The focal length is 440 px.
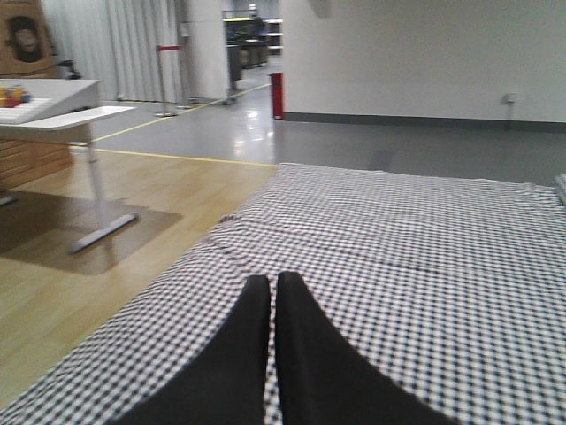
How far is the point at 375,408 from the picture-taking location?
6.2 cm

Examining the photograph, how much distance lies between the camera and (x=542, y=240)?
1061mm

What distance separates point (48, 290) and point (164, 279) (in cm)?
115.8

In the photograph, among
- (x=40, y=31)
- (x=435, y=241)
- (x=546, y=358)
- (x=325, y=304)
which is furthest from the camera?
(x=40, y=31)

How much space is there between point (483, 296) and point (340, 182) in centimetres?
84.7

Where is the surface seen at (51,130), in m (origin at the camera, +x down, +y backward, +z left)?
(-0.301, -2.082, 1.045)

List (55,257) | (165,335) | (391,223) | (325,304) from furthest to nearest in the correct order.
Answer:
(55,257) > (391,223) > (325,304) > (165,335)

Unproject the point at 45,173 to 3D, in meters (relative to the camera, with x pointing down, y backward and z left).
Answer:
(-0.171, -3.534, 1.823)

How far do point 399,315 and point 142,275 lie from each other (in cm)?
144.1

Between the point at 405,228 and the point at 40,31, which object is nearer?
the point at 405,228

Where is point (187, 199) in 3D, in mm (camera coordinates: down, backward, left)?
(36, -2924, 569)

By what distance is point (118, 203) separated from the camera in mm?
2914

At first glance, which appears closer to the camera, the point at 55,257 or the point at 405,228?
the point at 405,228

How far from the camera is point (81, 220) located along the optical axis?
266.5 centimetres

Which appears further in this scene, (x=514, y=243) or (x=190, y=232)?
(x=190, y=232)

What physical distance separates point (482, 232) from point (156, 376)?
2.707 feet

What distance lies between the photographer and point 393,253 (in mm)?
1123

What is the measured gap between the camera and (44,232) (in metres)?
2.511

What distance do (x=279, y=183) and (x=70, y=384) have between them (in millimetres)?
1046

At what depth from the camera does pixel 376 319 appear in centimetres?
87.1

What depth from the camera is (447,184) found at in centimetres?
158.9

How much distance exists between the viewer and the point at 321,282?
1004mm

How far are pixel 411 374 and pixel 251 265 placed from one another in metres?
0.465
